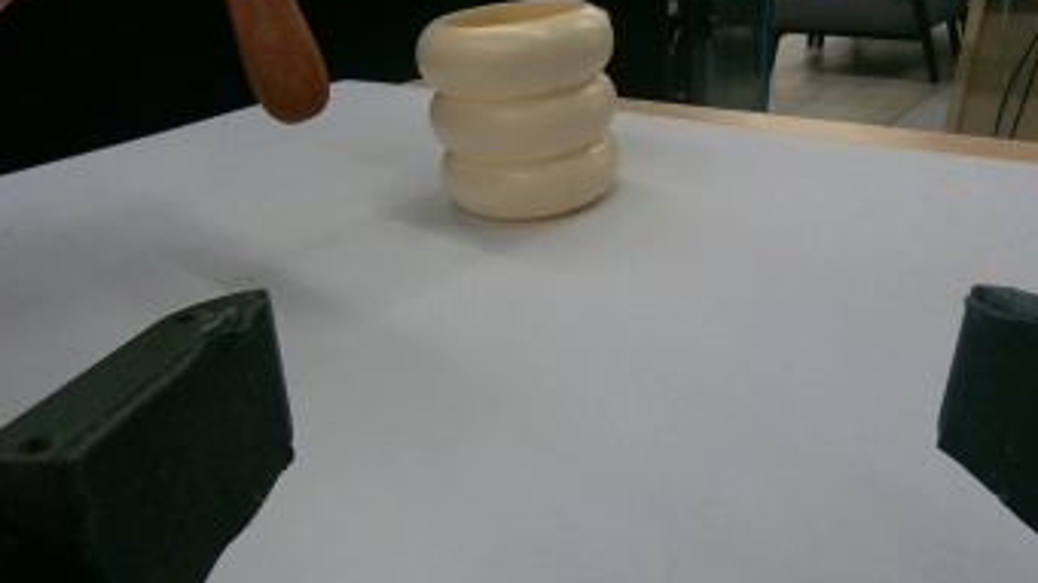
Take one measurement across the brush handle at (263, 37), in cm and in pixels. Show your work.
Physical size: about 2.6 cm
Opposite edges: (240, 45), (303, 24)
Apparent size = sqrt((303 - 240)^2 + (45 - 24)^2) = 66 px
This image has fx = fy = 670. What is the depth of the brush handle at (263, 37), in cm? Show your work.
Depth = focal length * physical size / apparent size = 670 * 2.6 / 66 = 26.4 cm
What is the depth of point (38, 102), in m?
0.75
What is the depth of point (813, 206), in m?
0.35
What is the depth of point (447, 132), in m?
0.35
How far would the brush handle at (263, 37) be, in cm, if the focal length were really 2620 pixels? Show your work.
Depth = focal length * physical size / apparent size = 2620 * 2.6 / 66 = 103.2 cm
